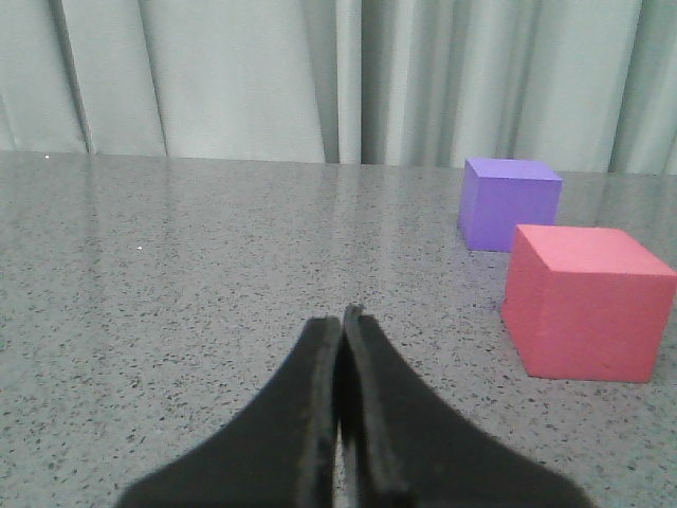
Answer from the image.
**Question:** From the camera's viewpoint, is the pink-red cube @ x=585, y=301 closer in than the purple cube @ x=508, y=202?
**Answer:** Yep.

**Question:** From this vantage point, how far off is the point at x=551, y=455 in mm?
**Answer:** Around 211 millimeters.

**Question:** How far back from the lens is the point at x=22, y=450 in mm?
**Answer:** Around 206 millimeters.

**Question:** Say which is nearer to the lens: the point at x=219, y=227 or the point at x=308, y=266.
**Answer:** The point at x=308, y=266.

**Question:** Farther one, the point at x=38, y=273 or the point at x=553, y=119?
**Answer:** The point at x=553, y=119.

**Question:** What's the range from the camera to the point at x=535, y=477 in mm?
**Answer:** Around 61 millimeters.

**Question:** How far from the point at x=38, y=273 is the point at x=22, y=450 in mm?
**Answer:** Around 168 millimeters.

